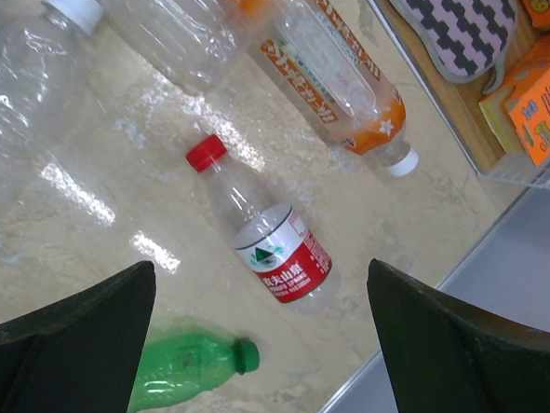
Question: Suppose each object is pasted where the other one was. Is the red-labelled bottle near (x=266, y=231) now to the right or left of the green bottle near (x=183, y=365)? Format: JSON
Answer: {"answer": "left"}

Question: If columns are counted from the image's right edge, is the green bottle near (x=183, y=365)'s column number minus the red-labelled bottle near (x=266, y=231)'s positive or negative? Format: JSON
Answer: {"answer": "positive"}

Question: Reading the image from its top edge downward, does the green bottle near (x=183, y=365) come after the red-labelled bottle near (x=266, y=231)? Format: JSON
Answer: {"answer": "yes"}

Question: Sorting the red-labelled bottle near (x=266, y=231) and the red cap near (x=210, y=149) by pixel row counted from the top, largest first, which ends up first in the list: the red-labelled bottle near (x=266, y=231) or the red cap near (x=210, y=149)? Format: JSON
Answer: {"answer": "the red-labelled bottle"}

